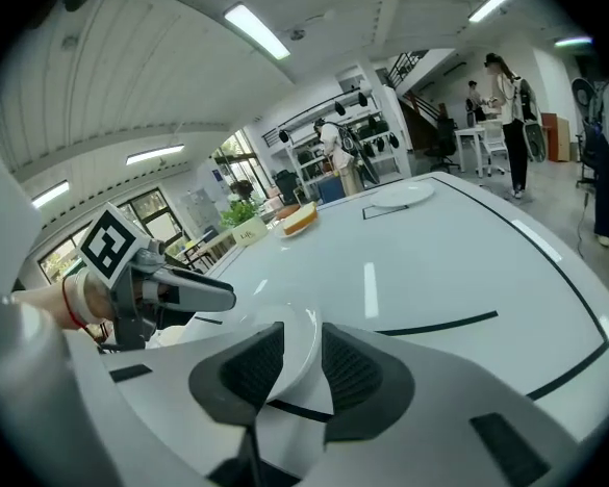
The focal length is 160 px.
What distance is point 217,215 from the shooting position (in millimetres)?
4301

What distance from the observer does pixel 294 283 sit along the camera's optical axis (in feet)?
0.811

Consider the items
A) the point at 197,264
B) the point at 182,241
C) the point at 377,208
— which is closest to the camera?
the point at 377,208

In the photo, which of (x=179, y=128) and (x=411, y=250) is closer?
(x=411, y=250)

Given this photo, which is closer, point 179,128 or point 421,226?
point 421,226

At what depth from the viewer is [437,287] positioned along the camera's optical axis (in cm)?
12.9

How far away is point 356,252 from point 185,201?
470.9 cm

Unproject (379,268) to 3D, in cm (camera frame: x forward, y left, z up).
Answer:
(19.2, -9.8, -3.3)

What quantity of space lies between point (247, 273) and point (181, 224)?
4.746m

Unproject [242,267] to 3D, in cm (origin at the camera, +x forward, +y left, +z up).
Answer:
(39.6, 16.6, -6.5)

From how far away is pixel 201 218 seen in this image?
3.822 m

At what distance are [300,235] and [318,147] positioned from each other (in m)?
3.091

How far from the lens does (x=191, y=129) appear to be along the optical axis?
2305 mm

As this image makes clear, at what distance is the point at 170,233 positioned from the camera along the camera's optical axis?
3499 millimetres

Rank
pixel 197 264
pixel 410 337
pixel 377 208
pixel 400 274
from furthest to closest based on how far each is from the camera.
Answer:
pixel 197 264 > pixel 377 208 > pixel 400 274 > pixel 410 337

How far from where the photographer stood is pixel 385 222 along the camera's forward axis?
11.06 inches

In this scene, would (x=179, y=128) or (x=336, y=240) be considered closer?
(x=336, y=240)

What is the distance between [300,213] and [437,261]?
1.170 ft

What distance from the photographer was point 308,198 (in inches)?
122.08

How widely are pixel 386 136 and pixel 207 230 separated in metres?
4.712

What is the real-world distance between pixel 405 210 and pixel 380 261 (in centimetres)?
15.6

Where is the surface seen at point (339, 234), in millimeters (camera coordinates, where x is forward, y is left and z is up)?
(317, -73, 18)

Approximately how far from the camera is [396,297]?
0.147 m
